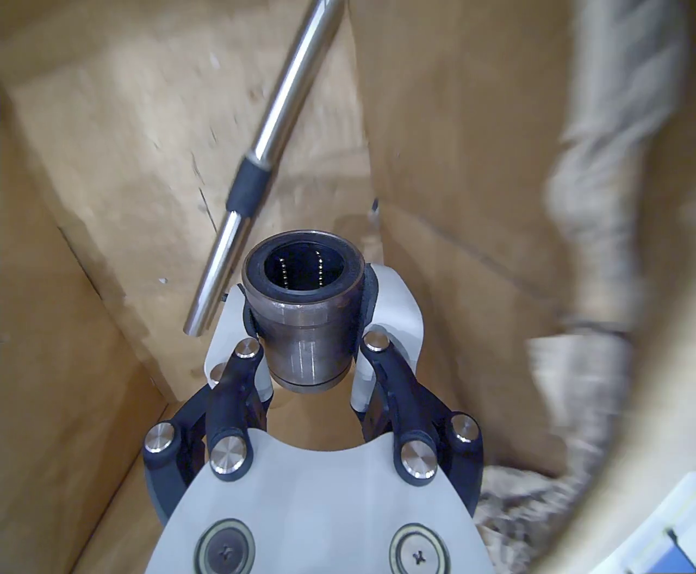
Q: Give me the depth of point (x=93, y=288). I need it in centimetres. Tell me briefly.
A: Point (x=93, y=288) lies at roughly 18.7 centimetres from the camera.
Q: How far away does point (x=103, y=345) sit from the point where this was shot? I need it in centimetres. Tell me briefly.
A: The z-distance from the camera to point (x=103, y=345) is 18.7 centimetres.
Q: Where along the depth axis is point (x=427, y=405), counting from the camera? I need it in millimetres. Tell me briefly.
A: Looking through the camera, point (x=427, y=405) is about 73 millimetres away.
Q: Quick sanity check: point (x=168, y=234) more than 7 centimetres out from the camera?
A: yes
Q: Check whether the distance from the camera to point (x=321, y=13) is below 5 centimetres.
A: no
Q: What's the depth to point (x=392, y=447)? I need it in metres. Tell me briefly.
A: The distance from the camera to point (x=392, y=447) is 0.062 metres.
